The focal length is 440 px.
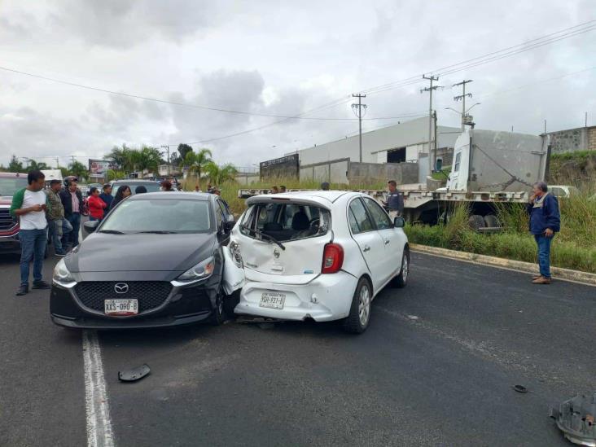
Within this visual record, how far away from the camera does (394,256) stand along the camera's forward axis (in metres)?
6.29

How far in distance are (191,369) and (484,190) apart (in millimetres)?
10131

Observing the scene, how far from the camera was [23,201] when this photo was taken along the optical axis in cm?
650

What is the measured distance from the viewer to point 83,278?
4344 mm

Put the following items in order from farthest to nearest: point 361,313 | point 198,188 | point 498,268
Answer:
point 198,188, point 498,268, point 361,313

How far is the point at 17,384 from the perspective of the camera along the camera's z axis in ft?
12.0

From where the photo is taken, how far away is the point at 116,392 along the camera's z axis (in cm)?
354

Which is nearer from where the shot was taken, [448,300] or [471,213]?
[448,300]

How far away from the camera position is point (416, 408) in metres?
3.31

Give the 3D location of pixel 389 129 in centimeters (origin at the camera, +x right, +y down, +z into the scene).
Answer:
(1293, -1334, 6225)

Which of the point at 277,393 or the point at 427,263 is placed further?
the point at 427,263

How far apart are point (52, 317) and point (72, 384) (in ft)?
3.66

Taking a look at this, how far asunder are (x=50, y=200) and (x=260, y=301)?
21.5 feet

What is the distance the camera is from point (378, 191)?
12.9 meters

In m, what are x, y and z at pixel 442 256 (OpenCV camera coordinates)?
(3.28, 0.74, 10.00)

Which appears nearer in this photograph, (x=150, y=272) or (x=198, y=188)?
(x=150, y=272)

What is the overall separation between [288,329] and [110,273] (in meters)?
1.99

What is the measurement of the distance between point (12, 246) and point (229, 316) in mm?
6189

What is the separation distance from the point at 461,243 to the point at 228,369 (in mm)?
7839

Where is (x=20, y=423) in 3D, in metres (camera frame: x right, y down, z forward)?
(-1.94, 1.40, 3.08)

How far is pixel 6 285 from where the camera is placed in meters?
7.13

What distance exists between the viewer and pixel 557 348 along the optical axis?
4.48 metres

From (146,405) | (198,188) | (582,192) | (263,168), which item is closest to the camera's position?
(146,405)
